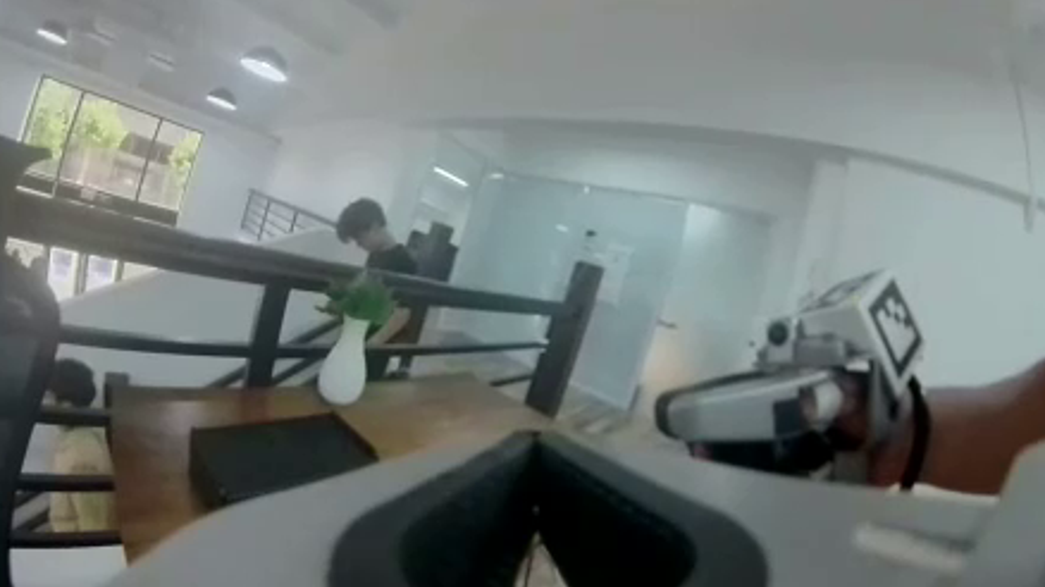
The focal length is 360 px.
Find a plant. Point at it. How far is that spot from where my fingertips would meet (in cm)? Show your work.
Where the fingertips would meet: pixel (547, 421), depth ≈ 11.0 cm
Plant: pixel (368, 301), depth ≈ 75.3 cm
Ahead = object depth − fingertip depth = 75.3 − 11.0 = 64.3 cm
Right of the fingertips ≈ -34.8 cm
Down from the fingertips ≈ 4.7 cm
Distance = √(ahead² + right² + down²) = √(64.3² + (-34.8)² + 4.7²) = 73.3 cm
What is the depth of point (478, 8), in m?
3.218
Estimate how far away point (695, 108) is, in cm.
188.1
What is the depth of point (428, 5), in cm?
367.2
